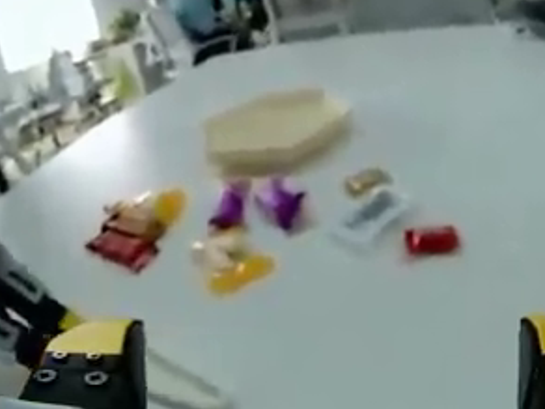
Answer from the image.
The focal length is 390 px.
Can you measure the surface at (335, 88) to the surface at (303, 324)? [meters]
around 0.52 m
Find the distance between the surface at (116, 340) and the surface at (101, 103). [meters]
around 4.73 m
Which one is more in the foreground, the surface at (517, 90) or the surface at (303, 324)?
the surface at (303, 324)
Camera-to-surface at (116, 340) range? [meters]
around 0.09 m
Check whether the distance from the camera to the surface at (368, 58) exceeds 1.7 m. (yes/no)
no
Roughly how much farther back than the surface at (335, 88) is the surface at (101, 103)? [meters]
around 3.55 m
